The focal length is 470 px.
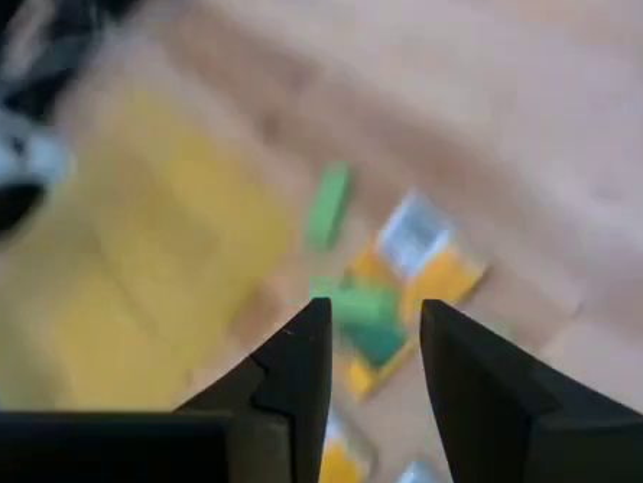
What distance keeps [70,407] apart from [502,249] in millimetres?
387

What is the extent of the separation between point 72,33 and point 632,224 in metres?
0.58

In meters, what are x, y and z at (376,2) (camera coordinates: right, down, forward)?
(0.045, -0.194, 0.377)

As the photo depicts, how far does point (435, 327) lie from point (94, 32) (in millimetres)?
570

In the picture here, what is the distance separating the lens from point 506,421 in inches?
2.51

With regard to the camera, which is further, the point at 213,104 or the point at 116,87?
the point at 116,87

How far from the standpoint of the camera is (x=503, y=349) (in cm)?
7.8

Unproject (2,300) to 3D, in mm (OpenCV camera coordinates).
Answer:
(-338, 62, 502)

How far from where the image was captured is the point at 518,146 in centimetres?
29.8

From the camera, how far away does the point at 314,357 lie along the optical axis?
7.6 centimetres

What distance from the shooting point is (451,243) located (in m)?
0.30

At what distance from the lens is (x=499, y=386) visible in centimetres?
6.5

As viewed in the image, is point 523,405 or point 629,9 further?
point 629,9

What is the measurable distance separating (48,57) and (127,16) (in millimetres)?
98

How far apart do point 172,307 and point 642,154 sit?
1.158ft

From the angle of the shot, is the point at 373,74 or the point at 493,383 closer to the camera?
the point at 493,383

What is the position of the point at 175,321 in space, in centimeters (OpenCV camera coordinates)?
(-12.1, 6.6, 39.2)

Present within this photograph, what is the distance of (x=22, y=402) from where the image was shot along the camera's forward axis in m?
0.45

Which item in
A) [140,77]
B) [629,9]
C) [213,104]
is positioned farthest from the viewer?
[140,77]

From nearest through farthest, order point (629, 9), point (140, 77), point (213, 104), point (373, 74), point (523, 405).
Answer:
point (523, 405) < point (629, 9) < point (373, 74) < point (213, 104) < point (140, 77)

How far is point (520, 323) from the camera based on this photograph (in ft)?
0.90

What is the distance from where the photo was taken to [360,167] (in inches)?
13.69

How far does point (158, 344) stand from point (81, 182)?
20.9 centimetres
